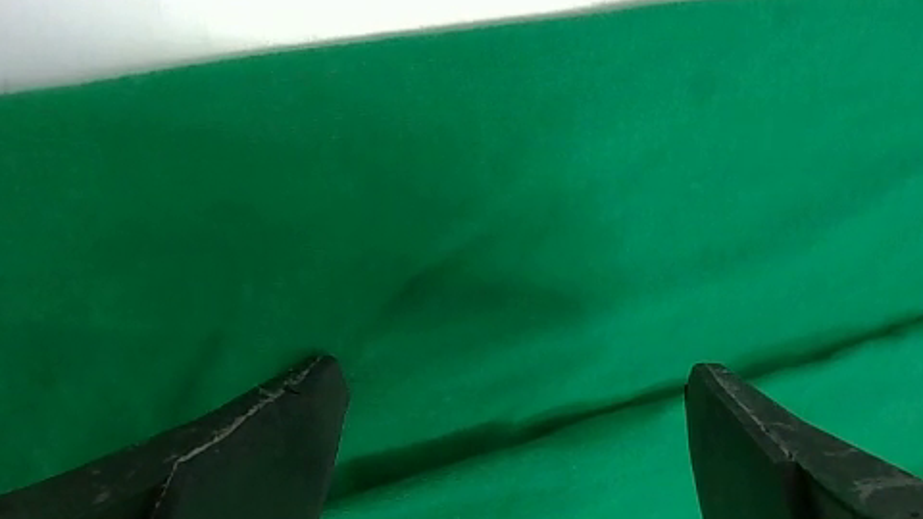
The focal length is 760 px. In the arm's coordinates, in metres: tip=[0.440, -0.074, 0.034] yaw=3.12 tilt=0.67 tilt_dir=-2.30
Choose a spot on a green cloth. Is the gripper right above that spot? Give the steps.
Green cloth: pixel (535, 218)
Going straight down, the gripper lands at: (478, 348)
Error right in the image ≈ 0.013 m
Error up in the image ≈ 0.027 m
Image right, in the arm's axes = (cos(yaw), sin(yaw)) = (cos(3.12), sin(3.12)) = (-1.000, 0.022)
Image up, in the arm's axes = (-sin(yaw), cos(yaw)) = (-0.022, -1.000)
Move = error right × image right + error up × image up = 0.013 × (-1.000, 0.022) + 0.027 × (-0.022, -1.000) = (-0.014, -0.027) m
Goal = tip + move = (0.440, -0.074) + (-0.014, -0.027) = (0.426, -0.101) m
Distance to move = √((-0.014)² + (-0.027)²) = 0.030 m
Lined up (within 0.02 m)? 0.030 ≥ 0.02, so no
